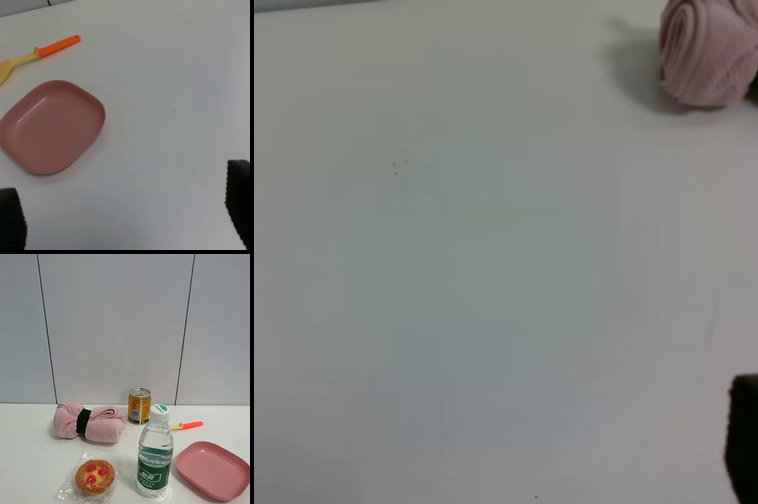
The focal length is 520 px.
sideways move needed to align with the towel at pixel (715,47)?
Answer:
0.203 metres right.
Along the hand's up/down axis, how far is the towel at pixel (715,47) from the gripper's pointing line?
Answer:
0.057 metres up.
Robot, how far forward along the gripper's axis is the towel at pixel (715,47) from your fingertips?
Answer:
0.351 metres.
